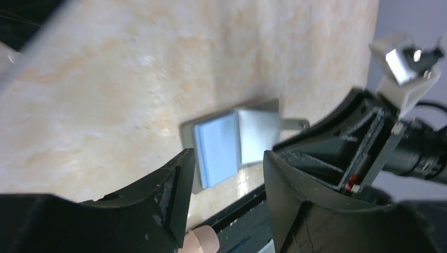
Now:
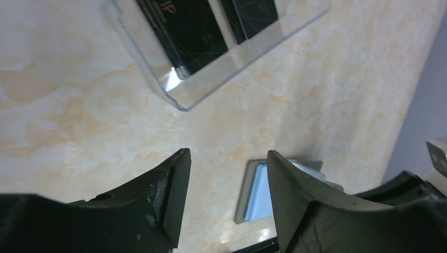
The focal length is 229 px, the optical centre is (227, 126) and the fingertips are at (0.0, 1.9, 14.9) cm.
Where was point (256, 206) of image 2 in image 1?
[210, 170]
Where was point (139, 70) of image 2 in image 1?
out of view
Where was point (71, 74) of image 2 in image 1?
out of view
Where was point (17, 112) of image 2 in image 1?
out of view
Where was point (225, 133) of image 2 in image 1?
[131, 102]
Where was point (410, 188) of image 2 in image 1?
[356, 106]
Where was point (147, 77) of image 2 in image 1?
out of view
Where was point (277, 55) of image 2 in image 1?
out of view
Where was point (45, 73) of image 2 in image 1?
out of view
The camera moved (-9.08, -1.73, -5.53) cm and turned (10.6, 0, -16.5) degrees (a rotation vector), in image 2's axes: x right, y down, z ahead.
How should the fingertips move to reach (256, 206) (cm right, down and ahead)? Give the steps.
Match in image 1: (210, 170)
Lens distortion: small
With the camera's turn undone = (210, 170) rotated by (-10.6, 0, 16.5) degrees = (190, 208)
Disparity in x = 190 − 256 = -66 px
Pixels from centre = 190 − 227 = -37 px
Depth = (focal length × move right − pixels from centre × move ahead) / disparity = (229 × (-9.08) − (-37) × (-5.53)) / (-66) = (-2079.32 − 204.61) / (-66) = -2283.93 / (-66) = 34.6 cm
Right of the camera = (x − centre x) × depth / focal length = (256 − 227) × 34.6 / 229 = 4.4 cm
Down from the camera = (y − centre y) × depth / focal length = (206 − 126) × 34.6 / 229 = 12.1 cm
Offset = (right, down, depth) − fingertips = (4.4, 12.1, 34.6) − (0.0, 1.9, 14.9) = (4.4, 10.2, 19.7) cm
Would the fingertips close on that exact spot? no
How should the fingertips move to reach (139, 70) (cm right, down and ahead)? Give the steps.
Match in image 1: out of view, so can't triangulate
Estimated depth ≈ 21.4 cm
Right of the camera = (x − centre x) × depth / focal length = (139 − 227) × 21.4 / 229 = -8.2 cm
Down from the camera = (y − centre y) × depth / focal length = (70 − 126) × 21.4 / 229 = -5.2 cm
Offset = (right, down, depth) − fingertips = (-8.2, -5.2, 21.4) − (0.0, 1.9, 14.9) = (-8.2, -7.1, 6.5) cm
Would the fingertips close on that exact spot? no
